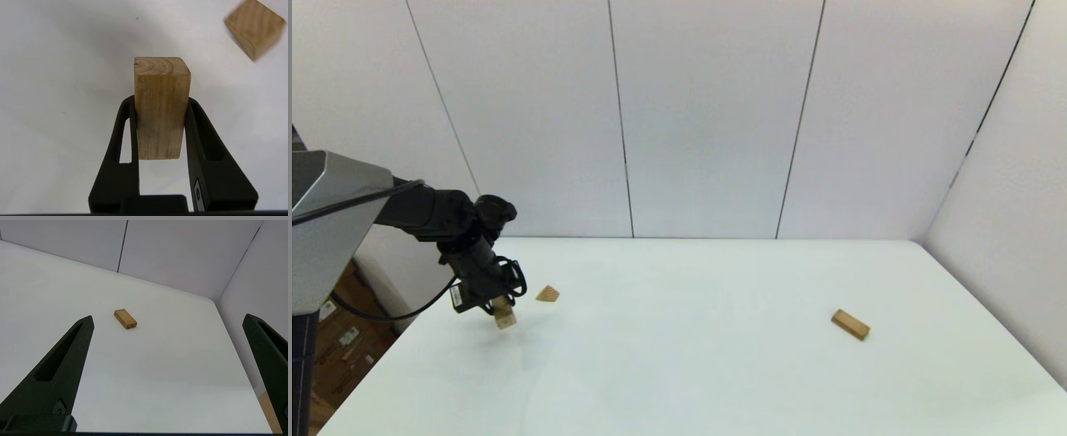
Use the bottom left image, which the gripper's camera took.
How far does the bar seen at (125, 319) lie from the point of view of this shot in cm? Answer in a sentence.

The bar seen at (125, 319) sits 46.5 centimeters from the camera.

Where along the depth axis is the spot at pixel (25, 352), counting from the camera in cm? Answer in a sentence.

The distance between the lens and the spot at pixel (25, 352) is 34.1 centimeters.

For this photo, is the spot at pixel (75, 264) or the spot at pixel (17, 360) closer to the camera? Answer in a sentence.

Comparing the spot at pixel (75, 264) with the spot at pixel (17, 360), the nearer to the camera is the spot at pixel (17, 360).

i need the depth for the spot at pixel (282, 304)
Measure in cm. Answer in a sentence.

The photo places the spot at pixel (282, 304) at a depth of 40.9 centimeters.

